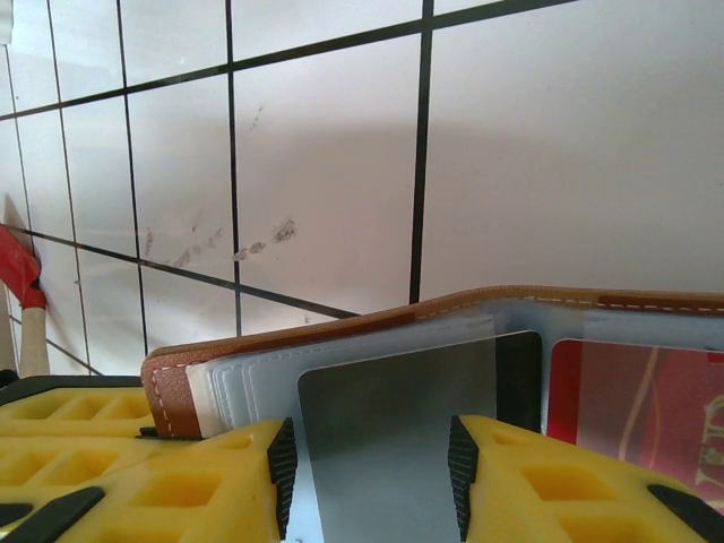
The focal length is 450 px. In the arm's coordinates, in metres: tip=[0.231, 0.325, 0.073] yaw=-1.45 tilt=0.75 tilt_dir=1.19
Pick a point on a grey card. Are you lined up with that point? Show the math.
Grey card: pixel (396, 442)
Going straight down, the gripper lands at: (383, 433)
Gap right in the picture ≈ 0.001 m
Gap up in the picture ≈ -0.003 m
Picture right, in the arm's axes = (cos(yaw), sin(yaw)) = (cos(-1.45), sin(-1.45)) = (0.121, -0.993)
Picture up, in the arm's axes = (-sin(yaw), cos(yaw)) = (0.993, 0.121)
Move = gap right * picture right + gap up * picture up = 0.001 * (0.121, -0.993) + (-0.003) * (0.993, 0.121) = (-0.003, -0.001) m
Target = tip + move = (0.231, 0.325) + (-0.003, -0.001) = (0.228, 0.324) m
Length of the move = sqrt((-0.003)^2 + (-0.001)^2) = 0.003 m
Lined up (within 0.02 m)? 0.003 < 0.02, so yes
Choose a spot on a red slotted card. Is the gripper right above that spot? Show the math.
Red slotted card: pixel (634, 408)
Going straight down, the gripper lands at: (383, 433)
Gap right in the picture ≈ 0.040 m
Gap up in the picture ≈ 0.001 m
Picture right, in the arm's axes = (cos(yaw), sin(yaw)) = (cos(-1.45), sin(-1.45)) = (0.121, -0.993)
Picture up, in the arm's axes = (-sin(yaw), cos(yaw)) = (0.993, 0.121)
Move = gap right * picture right + gap up * picture up = 0.040 * (0.121, -0.993) + 0.001 * (0.993, 0.121) = (0.006, -0.040) m
Target = tip + move = (0.231, 0.325) + (0.006, -0.040) = (0.237, 0.285) m
Length of the move = sqrt(0.006^2 + (-0.040)^2) = 0.040 m
Lined up (within 0.02 m)? 0.040 >= 0.02, so no
